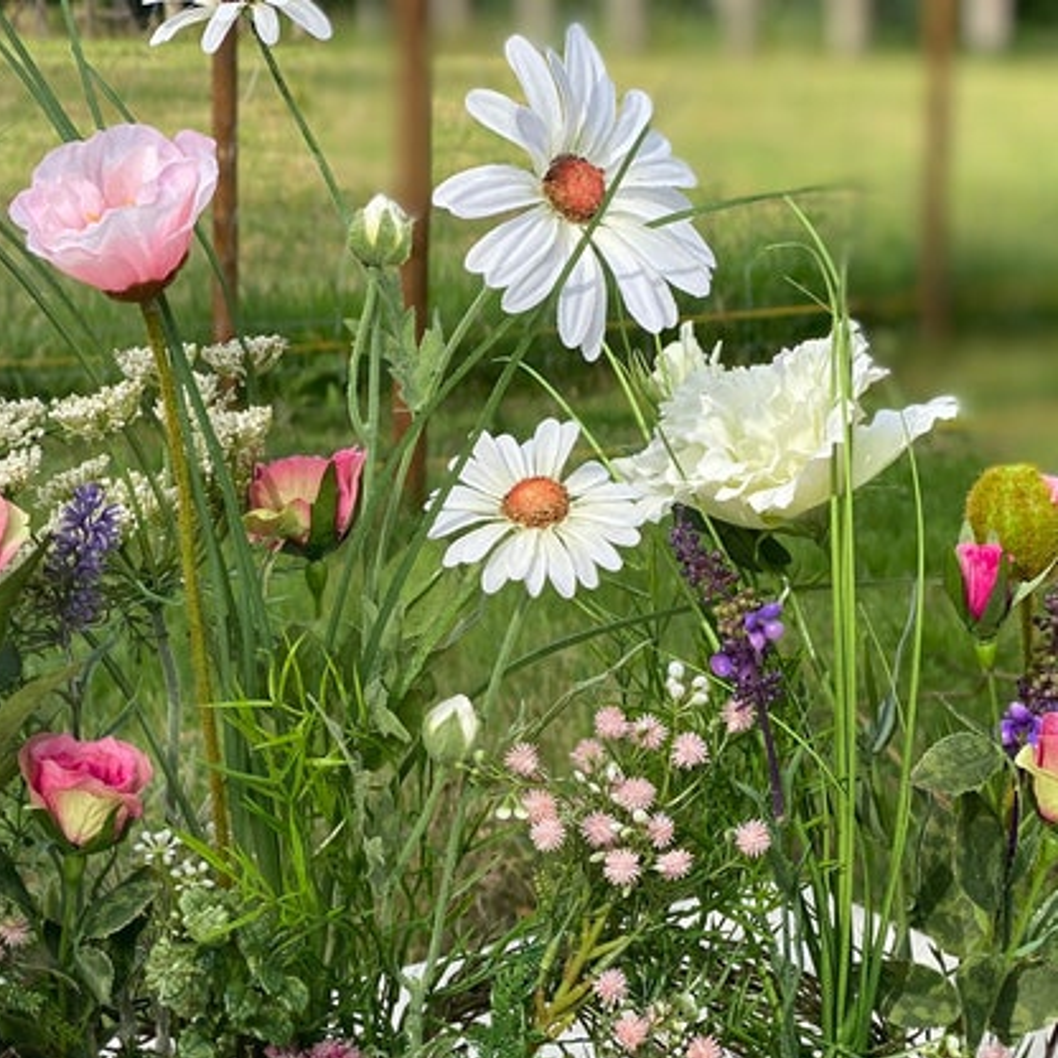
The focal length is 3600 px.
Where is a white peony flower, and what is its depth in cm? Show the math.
Location: (766, 433)
Opposite edges: (614, 464), (954, 403)
Apparent size = √((954 − 614)² + (464 − 403)²) = 345 px
True size ≈ 11.4 cm
Distance from the camera = focal length × true size ÷ apparent size = 3600 × 11.4 ÷ 345 = 119.0 cm
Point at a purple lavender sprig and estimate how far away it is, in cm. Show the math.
Location: (80, 558)
Opposite edges: (64, 639), (95, 484)
Apparent size = √((95 − 64)² + (639 − 484)²) = 158 px
True size ≈ 5.4 cm
Distance from the camera = focal length × true size ÷ apparent size = 3600 × 5.4 ÷ 158 = 123.0 cm
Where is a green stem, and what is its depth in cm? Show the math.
Location: (189, 578)
Opposite edges: (153, 298), (225, 848)
Apparent size = √((225 − 153)² + (848 − 298)²) = 555 px
True size ≈ 18.7 cm
Distance from the camera = focal length × true size ÷ apparent size = 3600 × 18.7 ÷ 555 = 121.3 cm
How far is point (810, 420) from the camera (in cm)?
118.4
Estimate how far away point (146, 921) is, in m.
1.27
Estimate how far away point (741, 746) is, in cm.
127.0
